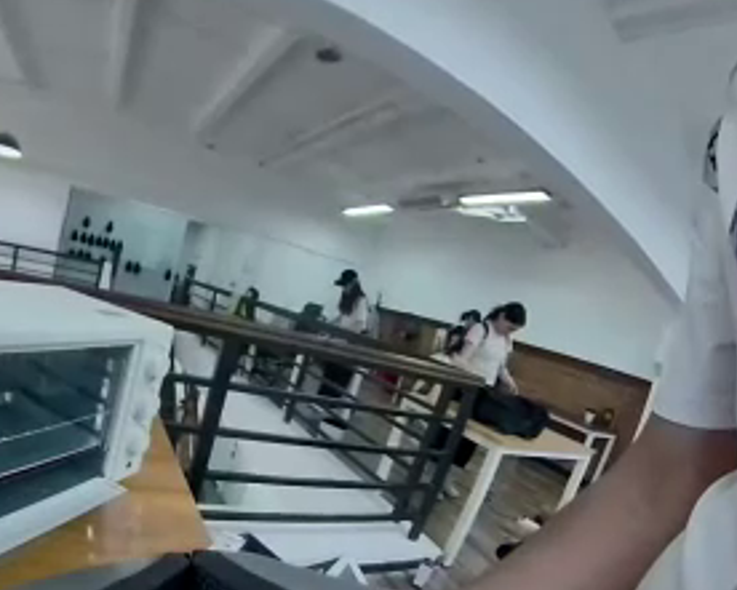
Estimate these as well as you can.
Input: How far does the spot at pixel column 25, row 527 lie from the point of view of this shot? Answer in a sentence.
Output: The distance from the camera to the spot at pixel column 25, row 527 is 0.3 metres.
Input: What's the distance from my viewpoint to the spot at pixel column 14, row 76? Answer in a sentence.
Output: From where the picture was taken, the spot at pixel column 14, row 76 is about 3.7 metres away.
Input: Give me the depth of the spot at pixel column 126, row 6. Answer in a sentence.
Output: From where the picture was taken, the spot at pixel column 126, row 6 is about 3.2 metres away.
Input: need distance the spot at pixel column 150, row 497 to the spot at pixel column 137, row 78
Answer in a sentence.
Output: The segment joining the spot at pixel column 150, row 497 and the spot at pixel column 137, row 78 has a length of 5.7 metres.
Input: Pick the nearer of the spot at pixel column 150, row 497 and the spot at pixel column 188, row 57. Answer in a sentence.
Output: Looking at the spot at pixel column 150, row 497 and the spot at pixel column 188, row 57, what sits nearer the lens is the spot at pixel column 150, row 497.
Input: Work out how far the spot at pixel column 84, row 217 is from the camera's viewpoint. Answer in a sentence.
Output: The range from the camera to the spot at pixel column 84, row 217 is 5.0 metres.
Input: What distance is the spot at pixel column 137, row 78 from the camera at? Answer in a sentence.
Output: The depth of the spot at pixel column 137, row 78 is 4.5 metres.
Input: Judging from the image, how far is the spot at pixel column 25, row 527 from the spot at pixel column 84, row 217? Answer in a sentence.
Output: From the spot at pixel column 25, row 527 to the spot at pixel column 84, row 217 it is 6.3 metres.
